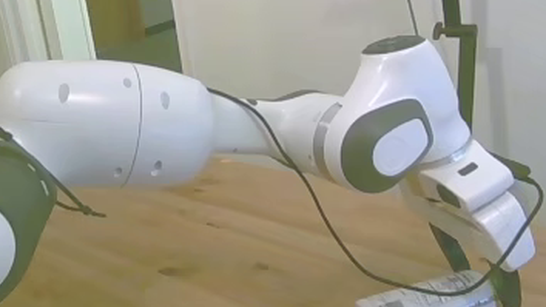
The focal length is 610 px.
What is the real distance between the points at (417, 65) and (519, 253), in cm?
21.4
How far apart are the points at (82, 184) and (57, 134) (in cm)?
5.3
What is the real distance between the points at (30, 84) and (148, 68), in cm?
9.7
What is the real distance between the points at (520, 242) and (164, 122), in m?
0.393
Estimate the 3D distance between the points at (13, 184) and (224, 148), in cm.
27.5
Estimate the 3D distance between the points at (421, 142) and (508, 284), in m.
0.213
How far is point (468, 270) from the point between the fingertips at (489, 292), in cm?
4.1
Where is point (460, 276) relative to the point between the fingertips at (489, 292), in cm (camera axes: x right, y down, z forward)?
-2.2, -0.7, 3.5
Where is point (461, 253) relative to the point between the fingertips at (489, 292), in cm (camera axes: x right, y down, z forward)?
-2.2, -3.8, 3.0
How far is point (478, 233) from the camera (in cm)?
64.5
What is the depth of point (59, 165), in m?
0.460
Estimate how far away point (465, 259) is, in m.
0.772
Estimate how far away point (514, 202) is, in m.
0.617
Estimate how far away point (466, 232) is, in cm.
67.1
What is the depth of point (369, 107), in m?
0.604
